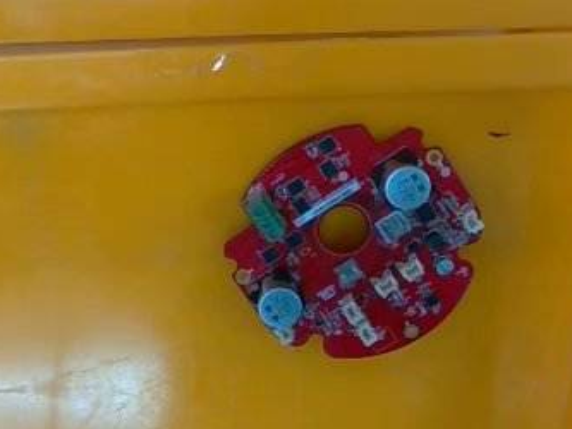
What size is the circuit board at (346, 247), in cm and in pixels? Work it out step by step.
Real size ≈ 8.9 cm
Opposite edges: (255, 309), (458, 174)
Size in the image = √((458 - 255)² + (309 - 174)²) = 244 px
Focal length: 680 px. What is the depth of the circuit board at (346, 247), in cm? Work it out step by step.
Depth = focal length · real size / size in the image = 680 · 8.9 / 244 = 24.8 cm
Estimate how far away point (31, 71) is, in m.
0.175
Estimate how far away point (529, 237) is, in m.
0.268
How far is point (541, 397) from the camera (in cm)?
29.6
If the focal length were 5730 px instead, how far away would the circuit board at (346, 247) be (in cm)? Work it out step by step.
Depth = focal length · real size / size in the image = 5730 · 8.9 / 244 = 209.0 cm
